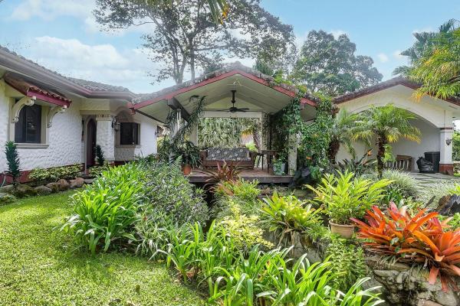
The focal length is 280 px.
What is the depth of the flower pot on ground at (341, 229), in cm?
429.7
